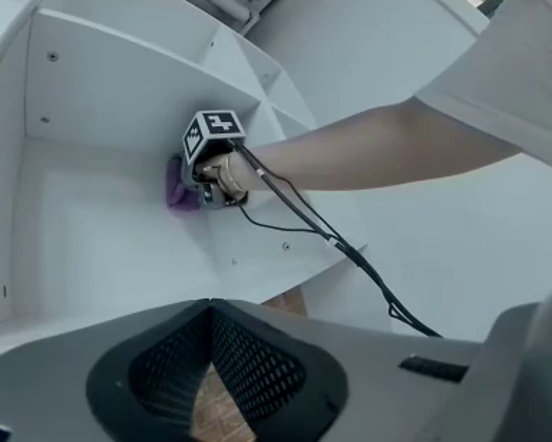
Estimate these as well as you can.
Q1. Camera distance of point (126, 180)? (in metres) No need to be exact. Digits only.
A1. 0.35

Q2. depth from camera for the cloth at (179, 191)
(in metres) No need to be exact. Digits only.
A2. 0.41

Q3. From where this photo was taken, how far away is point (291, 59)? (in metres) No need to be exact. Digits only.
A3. 1.03

